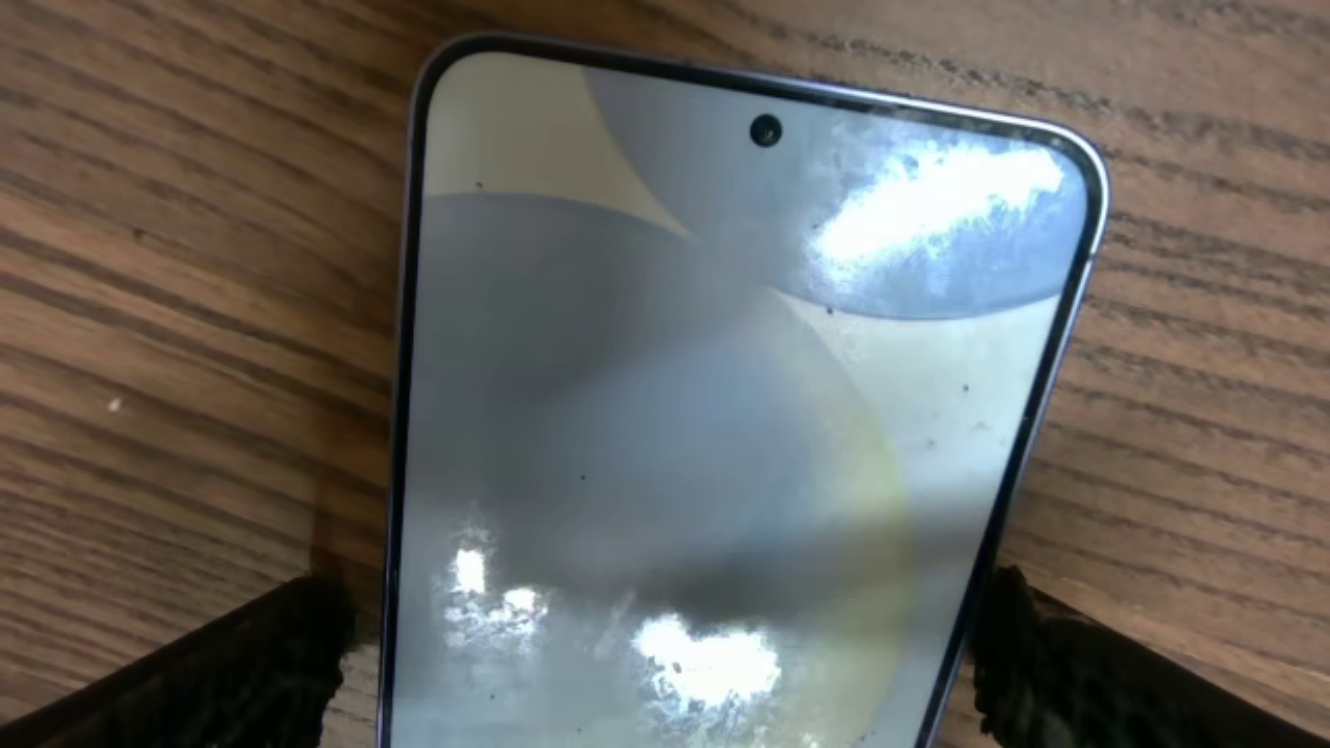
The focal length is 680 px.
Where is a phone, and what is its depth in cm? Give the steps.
Position in the image: (745, 269)
Opposite edges: (398, 388), (1033, 428)
Span in the image = √((1033 - 398)² + (428 - 388)²) = 636 px
Real span ≈ 8.4 cm
Distance = focal length × real span / span in the image = 680 × 8.4 / 636 = 9.0 cm
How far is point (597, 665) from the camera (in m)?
0.099
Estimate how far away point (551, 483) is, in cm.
9.3
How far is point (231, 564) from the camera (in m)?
0.098
